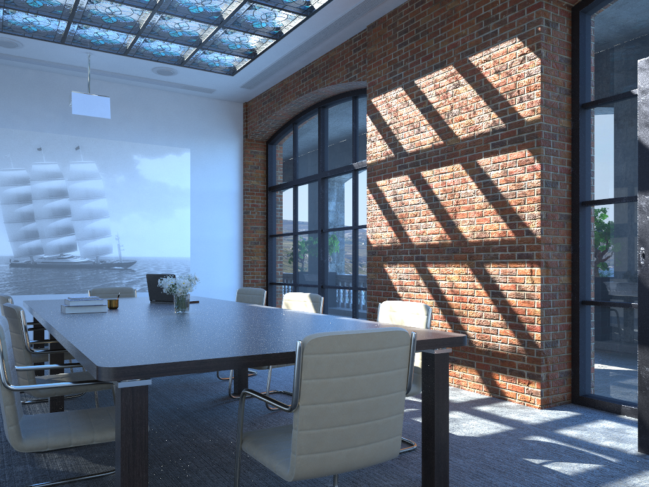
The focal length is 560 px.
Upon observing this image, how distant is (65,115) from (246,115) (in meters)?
2.88

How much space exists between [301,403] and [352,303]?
572 centimetres

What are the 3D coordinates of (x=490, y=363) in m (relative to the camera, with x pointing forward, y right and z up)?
(5.02, 1.48, -0.87)

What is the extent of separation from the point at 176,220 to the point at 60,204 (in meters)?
1.74

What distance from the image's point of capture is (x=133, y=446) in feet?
6.87

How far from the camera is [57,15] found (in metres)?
6.39

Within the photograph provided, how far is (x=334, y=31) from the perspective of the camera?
6.75m

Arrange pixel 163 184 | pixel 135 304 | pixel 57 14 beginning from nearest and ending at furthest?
pixel 135 304, pixel 57 14, pixel 163 184

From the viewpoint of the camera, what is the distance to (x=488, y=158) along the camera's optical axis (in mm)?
5034

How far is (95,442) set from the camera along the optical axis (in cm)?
261

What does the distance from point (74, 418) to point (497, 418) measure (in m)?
2.99

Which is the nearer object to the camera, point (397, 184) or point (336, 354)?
point (336, 354)

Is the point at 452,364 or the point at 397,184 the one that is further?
the point at 397,184

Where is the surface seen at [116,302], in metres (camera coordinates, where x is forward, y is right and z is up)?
(4.63, -1.71, -0.30)

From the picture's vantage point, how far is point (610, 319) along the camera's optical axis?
4557 mm

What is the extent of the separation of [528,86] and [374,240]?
8.03ft

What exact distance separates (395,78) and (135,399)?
16.5ft

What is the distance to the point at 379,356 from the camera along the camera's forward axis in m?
2.19

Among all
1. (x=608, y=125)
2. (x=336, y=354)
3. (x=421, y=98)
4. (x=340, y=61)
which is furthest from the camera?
(x=340, y=61)

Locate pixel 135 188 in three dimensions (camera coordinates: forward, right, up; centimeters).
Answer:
(886, -297, 123)

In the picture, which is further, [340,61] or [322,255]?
[322,255]

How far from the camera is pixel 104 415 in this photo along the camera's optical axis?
2.88 m

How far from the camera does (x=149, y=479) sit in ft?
10.1
